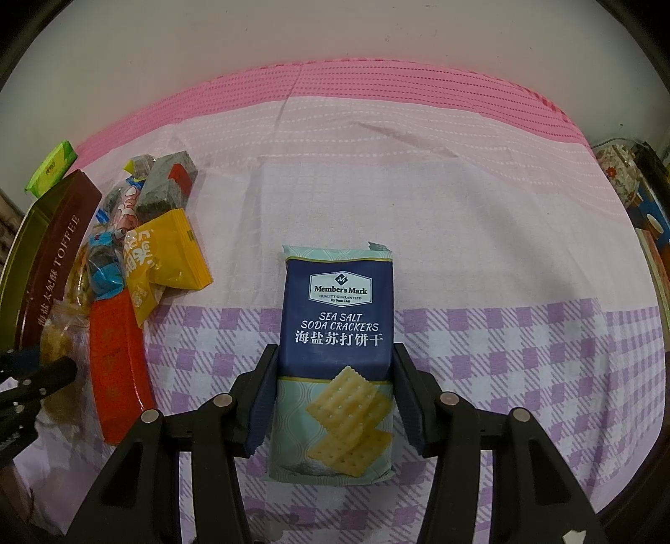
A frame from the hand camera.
[request] Which one is closer to the lens, the yellow pack at pixel (x=161, y=252) or the blue soda cracker pack at pixel (x=333, y=409), in this image?
[reply] The blue soda cracker pack.
